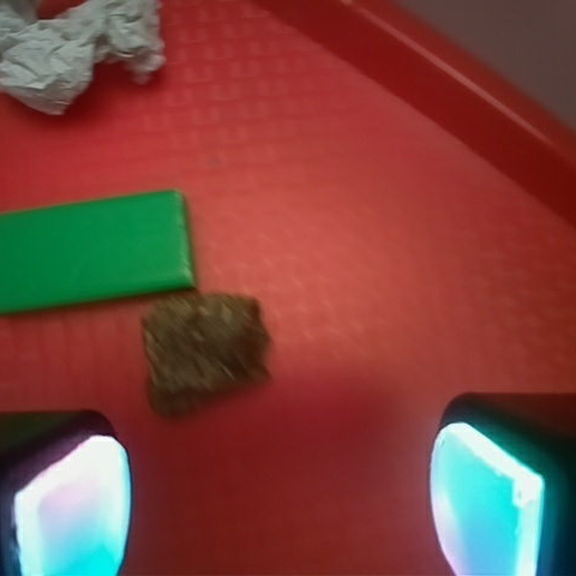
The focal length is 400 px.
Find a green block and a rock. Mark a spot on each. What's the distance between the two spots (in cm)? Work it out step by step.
Green block: pixel (82, 251), depth ≈ 11.4 cm
Rock: pixel (204, 351), depth ≈ 10.0 cm
Difference across the image ≈ 4.6 cm
Depth difference = 11.4 - 10.0 = 1.4 cm
Distance = sqrt(difference across the image^2 + depth difference^2) = sqrt(4.6^2 + 1.4^2) = 4.8 cm
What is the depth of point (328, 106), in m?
0.136
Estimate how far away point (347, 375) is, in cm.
12.6
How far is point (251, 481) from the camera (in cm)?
12.1
